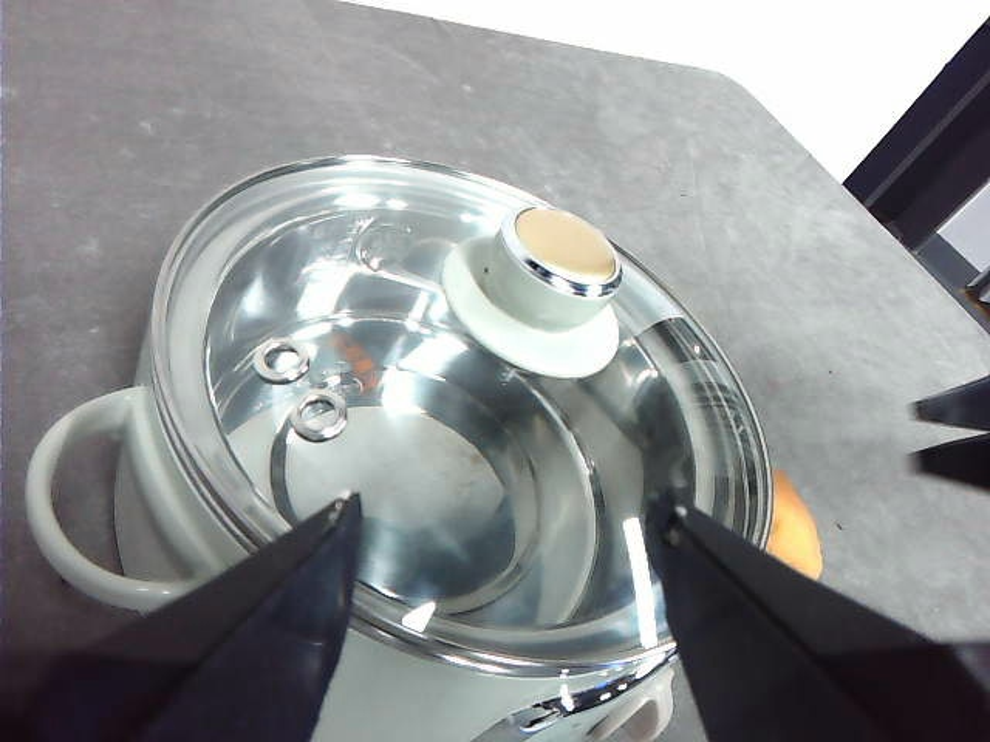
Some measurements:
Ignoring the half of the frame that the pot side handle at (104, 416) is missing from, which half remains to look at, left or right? left
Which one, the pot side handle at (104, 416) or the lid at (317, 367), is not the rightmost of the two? the pot side handle
